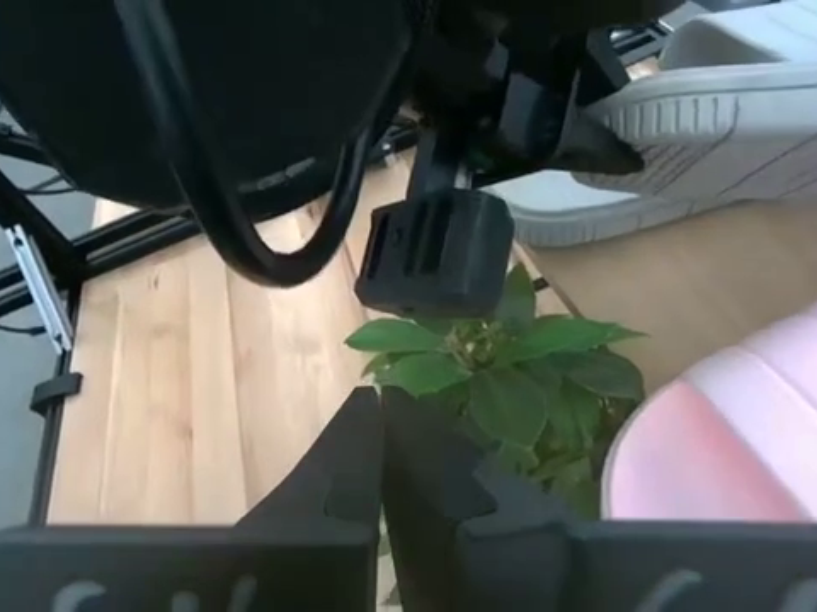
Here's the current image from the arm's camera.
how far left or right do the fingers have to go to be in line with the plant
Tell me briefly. Should be 71 millimeters to the right.
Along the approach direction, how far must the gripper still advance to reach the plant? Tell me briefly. The plant: 111 millimeters.
